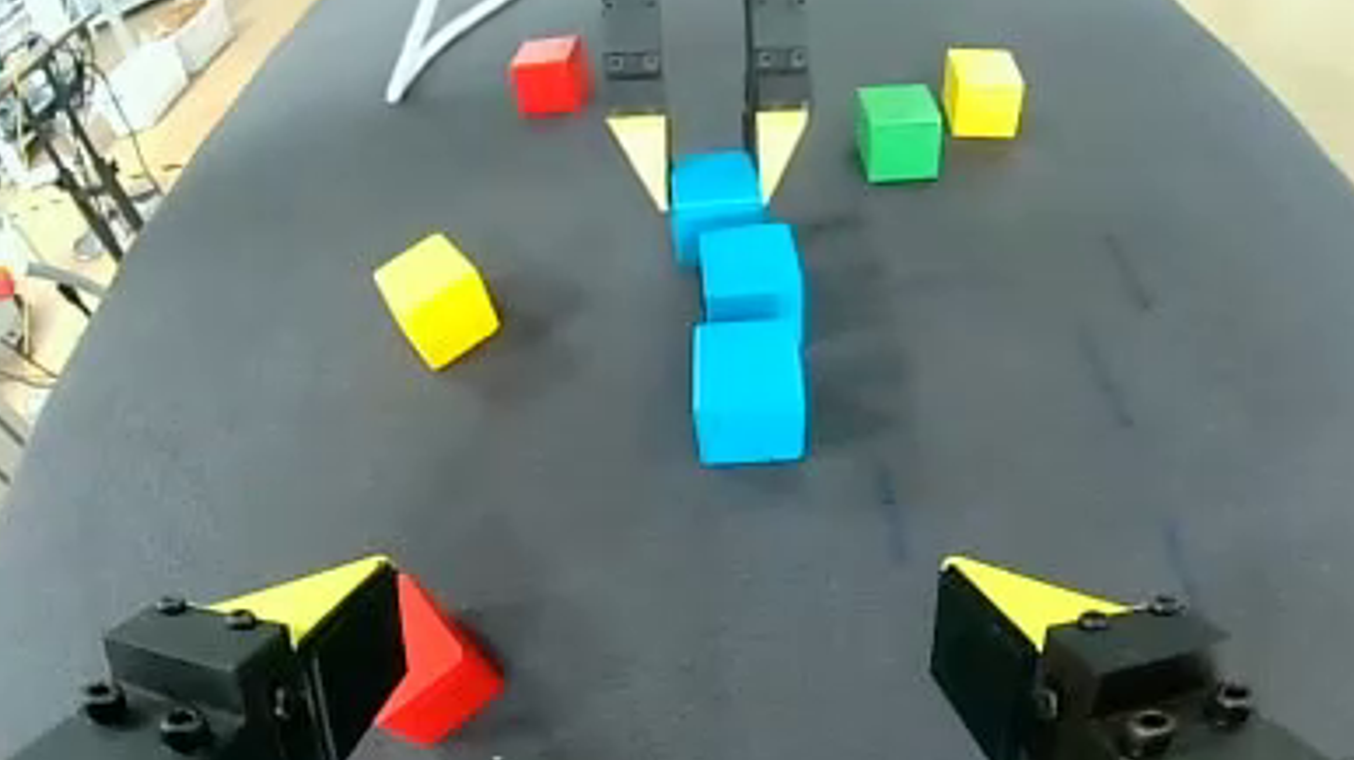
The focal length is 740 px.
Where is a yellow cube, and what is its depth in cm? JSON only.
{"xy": [435, 292], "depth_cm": 23.9}
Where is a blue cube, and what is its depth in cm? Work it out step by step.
Pixel: (746, 362)
Endpoints: (750, 320), (750, 460)
Size in pixels = 460 - 320 = 140 px
Actual size ≈ 4.0 cm
Depth = focal length * actual size / size in pixels = 740 * 4.0 / 140 = 21.1 cm
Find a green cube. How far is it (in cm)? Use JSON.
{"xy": [900, 127], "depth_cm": 28.0}
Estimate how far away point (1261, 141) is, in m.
0.294
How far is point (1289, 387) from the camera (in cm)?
20.1
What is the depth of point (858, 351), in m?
0.239
